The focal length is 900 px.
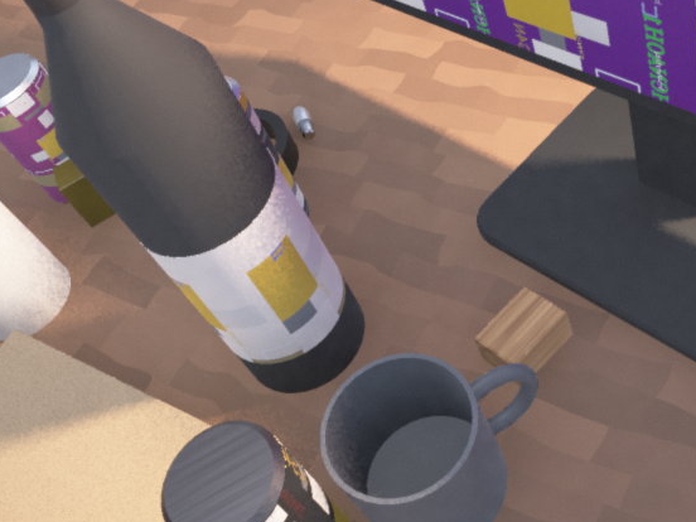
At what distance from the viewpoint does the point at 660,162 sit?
1.835ft

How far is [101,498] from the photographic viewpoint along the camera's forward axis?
55.3 centimetres

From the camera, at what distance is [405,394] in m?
0.526

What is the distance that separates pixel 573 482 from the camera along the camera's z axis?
19.62 inches

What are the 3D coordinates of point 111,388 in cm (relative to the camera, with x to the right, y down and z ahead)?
(-15.8, 8.5, 60.4)

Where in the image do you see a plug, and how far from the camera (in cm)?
(304,122), 74.1 cm

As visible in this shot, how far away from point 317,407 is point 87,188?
295mm

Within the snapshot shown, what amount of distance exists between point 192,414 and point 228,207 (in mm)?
206

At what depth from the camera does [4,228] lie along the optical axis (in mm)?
671

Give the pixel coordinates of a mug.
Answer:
[417,444]

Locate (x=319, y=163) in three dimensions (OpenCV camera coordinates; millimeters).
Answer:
(-23, -79, 725)

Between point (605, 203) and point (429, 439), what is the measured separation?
197mm

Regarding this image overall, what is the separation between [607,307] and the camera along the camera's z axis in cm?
54.8

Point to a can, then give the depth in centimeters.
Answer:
[261, 520], 41.6 centimeters

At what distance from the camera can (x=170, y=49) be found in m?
0.426

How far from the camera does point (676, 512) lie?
18.49 inches
